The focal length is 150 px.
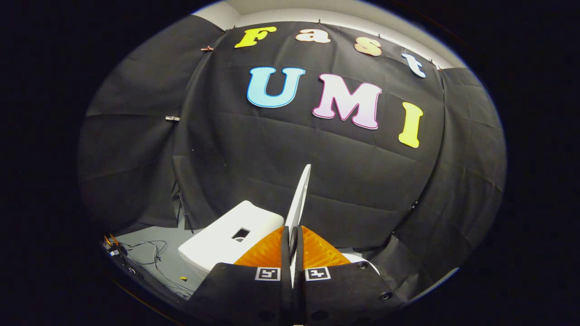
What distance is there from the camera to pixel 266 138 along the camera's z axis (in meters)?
0.785

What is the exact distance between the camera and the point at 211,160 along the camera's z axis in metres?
0.889

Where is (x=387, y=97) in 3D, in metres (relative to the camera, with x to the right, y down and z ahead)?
(0.535, -0.477, 0.640)

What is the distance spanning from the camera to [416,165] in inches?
26.89

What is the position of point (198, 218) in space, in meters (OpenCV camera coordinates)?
(-0.857, 0.506, 1.047)

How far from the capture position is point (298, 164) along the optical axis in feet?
2.589

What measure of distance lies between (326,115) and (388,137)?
367 millimetres

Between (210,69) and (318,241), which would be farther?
(210,69)

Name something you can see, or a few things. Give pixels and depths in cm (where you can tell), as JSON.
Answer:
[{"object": "toilet lid", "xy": [300, 198]}, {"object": "toilet tank", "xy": [226, 237], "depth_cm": 34.8}, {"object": "grey floor", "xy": [149, 253]}, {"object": "thin dark stand leg", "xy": [182, 205], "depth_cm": 98.0}]

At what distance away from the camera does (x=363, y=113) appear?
682 millimetres

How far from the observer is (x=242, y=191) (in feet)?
2.912

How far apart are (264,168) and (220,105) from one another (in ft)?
1.793

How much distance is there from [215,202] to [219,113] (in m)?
0.724

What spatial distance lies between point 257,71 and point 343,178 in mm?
895

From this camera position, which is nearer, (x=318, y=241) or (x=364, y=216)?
(x=318, y=241)

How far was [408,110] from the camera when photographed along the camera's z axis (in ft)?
2.056

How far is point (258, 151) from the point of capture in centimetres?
81.1
